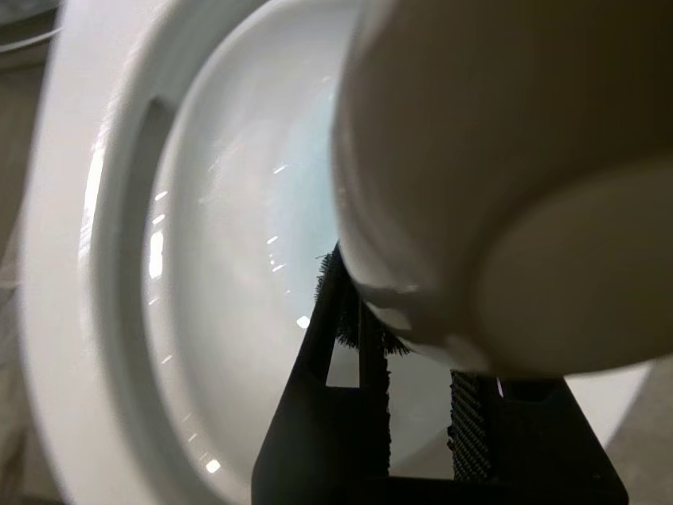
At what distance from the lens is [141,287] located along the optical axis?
0.34 meters

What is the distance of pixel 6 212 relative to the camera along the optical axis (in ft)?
2.42

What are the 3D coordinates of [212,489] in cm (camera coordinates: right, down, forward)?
(-7.8, 14.9, 32.4)

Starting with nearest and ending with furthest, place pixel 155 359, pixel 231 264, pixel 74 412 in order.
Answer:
pixel 74 412, pixel 155 359, pixel 231 264

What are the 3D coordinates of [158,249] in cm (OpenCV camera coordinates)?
(-12.1, -0.2, 35.6)

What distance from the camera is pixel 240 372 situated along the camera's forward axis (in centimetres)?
38.6

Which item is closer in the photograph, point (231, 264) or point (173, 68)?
point (173, 68)

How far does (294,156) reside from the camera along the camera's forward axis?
428mm

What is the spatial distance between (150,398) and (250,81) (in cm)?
22.9

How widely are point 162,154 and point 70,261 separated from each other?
3.86 inches

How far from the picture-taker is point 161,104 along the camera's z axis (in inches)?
13.08

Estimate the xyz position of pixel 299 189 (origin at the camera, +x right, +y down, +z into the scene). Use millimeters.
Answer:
(-31, -53, 434)

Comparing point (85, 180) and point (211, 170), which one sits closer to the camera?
point (85, 180)

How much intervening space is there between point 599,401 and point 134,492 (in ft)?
0.85

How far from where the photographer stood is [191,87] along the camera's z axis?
1.158ft

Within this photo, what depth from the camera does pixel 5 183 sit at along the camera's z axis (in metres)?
0.72

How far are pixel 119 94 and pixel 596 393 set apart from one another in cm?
30.8

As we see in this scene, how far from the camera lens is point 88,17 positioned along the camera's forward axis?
294 millimetres

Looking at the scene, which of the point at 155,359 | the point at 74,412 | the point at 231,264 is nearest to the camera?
the point at 74,412

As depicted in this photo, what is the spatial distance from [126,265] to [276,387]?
14.6cm

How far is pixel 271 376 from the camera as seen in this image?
39.9cm

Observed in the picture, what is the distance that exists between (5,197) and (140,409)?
0.56 meters
